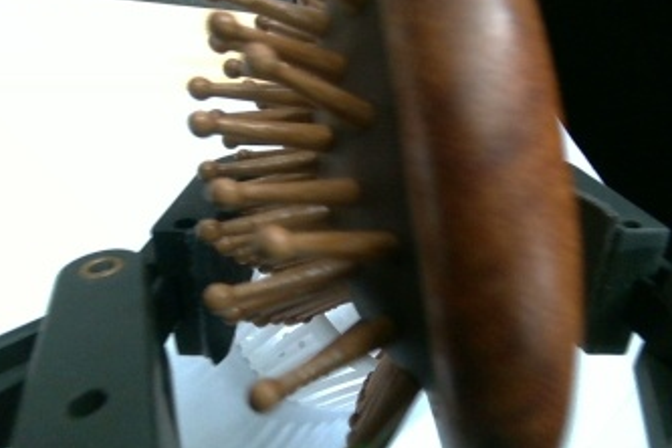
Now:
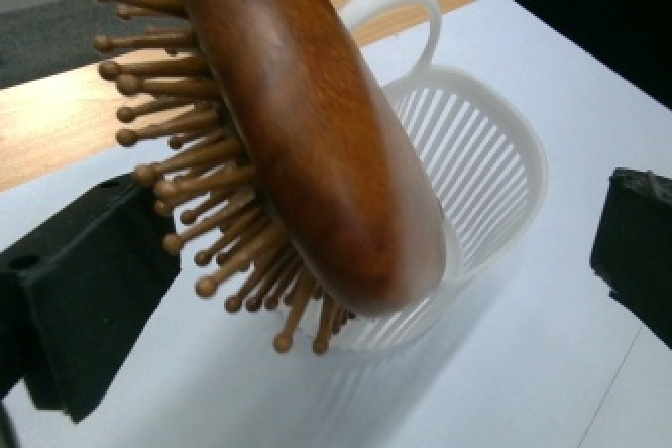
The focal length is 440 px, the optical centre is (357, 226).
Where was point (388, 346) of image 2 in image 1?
[335, 406]
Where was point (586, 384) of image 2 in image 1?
out of view
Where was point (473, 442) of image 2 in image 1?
out of view
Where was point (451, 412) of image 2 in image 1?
out of view
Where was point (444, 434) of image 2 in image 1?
out of view
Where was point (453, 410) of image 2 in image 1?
out of view
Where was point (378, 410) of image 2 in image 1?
out of view
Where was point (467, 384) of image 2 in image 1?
out of view
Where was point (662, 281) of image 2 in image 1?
on the gripper
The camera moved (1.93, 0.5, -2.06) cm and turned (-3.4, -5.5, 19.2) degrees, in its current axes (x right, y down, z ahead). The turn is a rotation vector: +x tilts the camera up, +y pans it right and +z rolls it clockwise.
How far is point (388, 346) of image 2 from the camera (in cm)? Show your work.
Match in image 1: (335, 406)
Lens distortion: small
Corrected for the turn = (335, 406) rotated by (3.4, 5.5, -19.2) degrees = (432, 368)
Parallax in x = 432 - 388 = 44 px
Pixels from centre = 432 - 357 = 75 px
Depth = (focal length * move right - pixels from centre * move ahead) / parallax = (440 * 1.93 - 75 * (-2.06)) / 44 = (849.2 - (-154.5)) / 44 = 1003.7 / 44 = 22.8 cm
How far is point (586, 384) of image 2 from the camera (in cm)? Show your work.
Match in image 1: out of view, so can't triangulate
Depth ~ 24.9 cm
